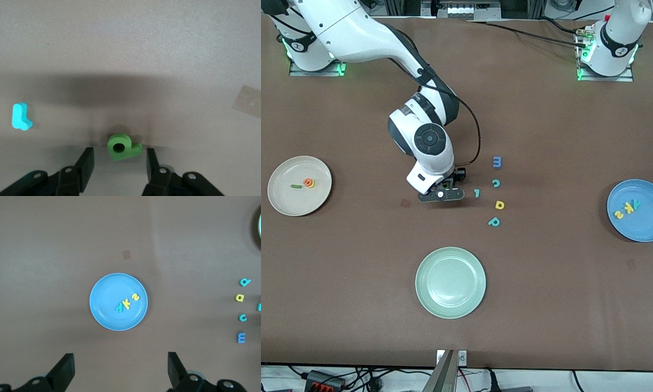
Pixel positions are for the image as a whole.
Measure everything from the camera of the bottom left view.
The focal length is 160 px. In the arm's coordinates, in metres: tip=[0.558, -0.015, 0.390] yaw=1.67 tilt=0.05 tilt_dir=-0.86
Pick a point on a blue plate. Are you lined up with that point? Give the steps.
Blue plate: pixel (102, 311)
Where the gripper would land: (133, 300)
Gap right in the image ~ -0.108 m
Gap up in the image ~ -0.034 m
Image right, in the arm's axes = (cos(yaw), sin(yaw)) = (cos(1.67), sin(1.67)) = (-0.099, 0.995)
Image up, in the arm's axes = (-sin(yaw), cos(yaw)) = (-0.995, -0.099)
Move = gap right * image right + gap up * image up = -0.108 * (-0.099, 0.995) + (-0.034) * (-0.995, -0.099) = (0.045, -0.104) m
Target = tip + move = (0.558, -0.015) + (0.045, -0.104) = (0.603, -0.119) m
Length of the move = sqrt(0.045**2 + (-0.104)**2) = 0.113 m
Lined up (within 0.02 m)? 0.113 >= 0.02, so no
